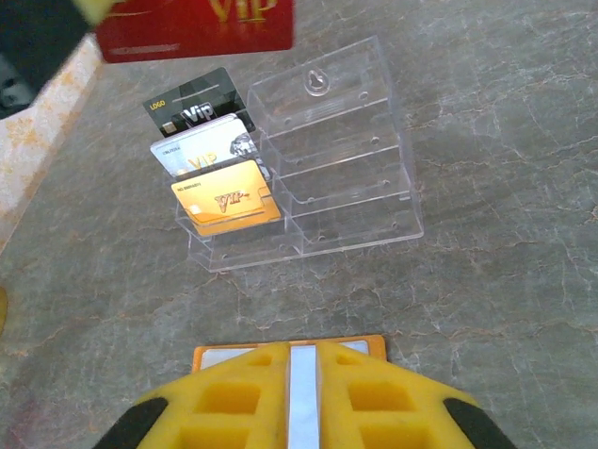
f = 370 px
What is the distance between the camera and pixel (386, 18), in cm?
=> ~38.9 cm
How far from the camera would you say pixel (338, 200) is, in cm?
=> ~31.6 cm
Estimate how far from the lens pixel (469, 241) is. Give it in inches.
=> ~9.9 in
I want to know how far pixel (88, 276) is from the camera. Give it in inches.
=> ~17.2 in
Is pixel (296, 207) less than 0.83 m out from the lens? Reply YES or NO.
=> YES
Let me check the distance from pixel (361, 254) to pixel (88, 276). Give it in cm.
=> ~33.6 cm
